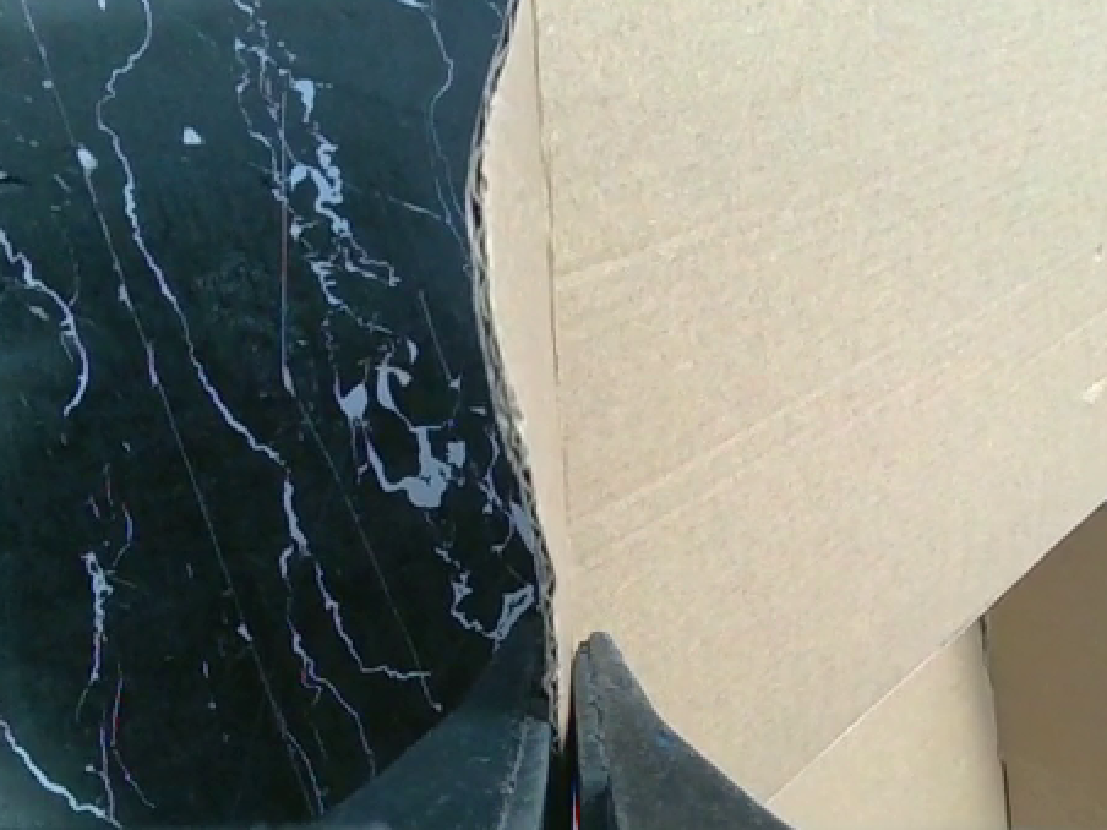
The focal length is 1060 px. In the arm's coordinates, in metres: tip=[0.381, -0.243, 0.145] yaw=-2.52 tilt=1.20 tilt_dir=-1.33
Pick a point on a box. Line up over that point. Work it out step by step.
Box: at (900, 292)
Going straight down, the gripper lands at: (186, 669)
Error right in the image ~ 0.076 m
Error up in the image ~ 0.070 m
Image right, in the arm's axes = (cos(yaw), sin(yaw)) = (cos(-2.52), sin(-2.52)) = (-0.813, -0.582)
Image up, in the arm's axes = (-sin(yaw), cos(yaw)) = (0.582, -0.813)
Move = error right * image right + error up * image up = 0.076 * (-0.813, -0.582) + 0.070 * (0.582, -0.813) = (-0.021, -0.101) m
Target = tip + move = (0.381, -0.243) + (-0.021, -0.101) = (0.360, -0.344) m
Length of the move = sqrt((-0.021)**2 + (-0.101)**2) = 0.103 m
Lined up already (within 0.02 m)? 0.103 >= 0.02, so no
